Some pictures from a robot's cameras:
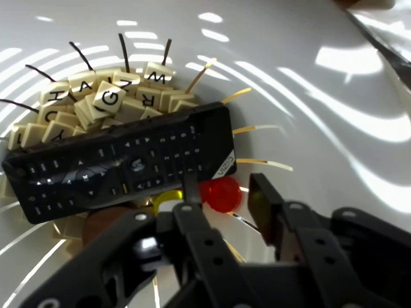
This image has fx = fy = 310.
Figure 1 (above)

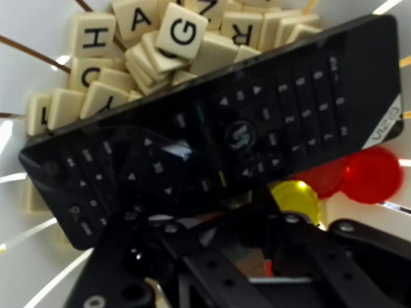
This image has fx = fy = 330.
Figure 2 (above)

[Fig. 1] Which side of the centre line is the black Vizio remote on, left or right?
left

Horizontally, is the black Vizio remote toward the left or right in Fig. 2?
right

